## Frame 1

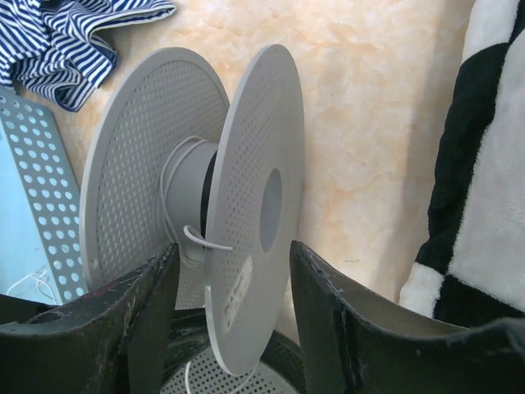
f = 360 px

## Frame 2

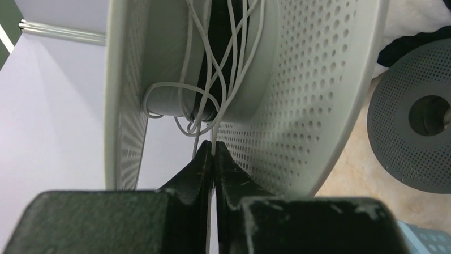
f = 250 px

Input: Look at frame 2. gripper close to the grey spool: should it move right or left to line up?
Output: right
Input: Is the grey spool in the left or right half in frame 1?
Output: left
